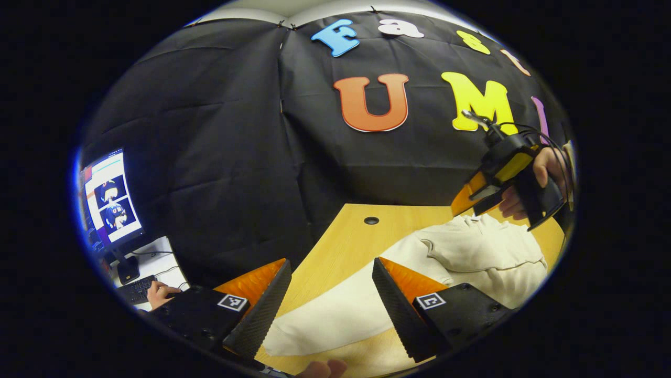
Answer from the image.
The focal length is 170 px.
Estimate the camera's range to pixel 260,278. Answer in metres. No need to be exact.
Approximately 0.10 m.

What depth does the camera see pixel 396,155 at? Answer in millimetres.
Maybe 587 mm.

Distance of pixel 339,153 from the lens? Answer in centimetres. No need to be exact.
It's 65 cm away.

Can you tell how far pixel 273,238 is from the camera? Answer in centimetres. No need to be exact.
74 cm, roughly.

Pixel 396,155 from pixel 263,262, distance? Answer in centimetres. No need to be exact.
Around 82 cm.

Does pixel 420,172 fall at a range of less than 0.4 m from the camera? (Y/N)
N

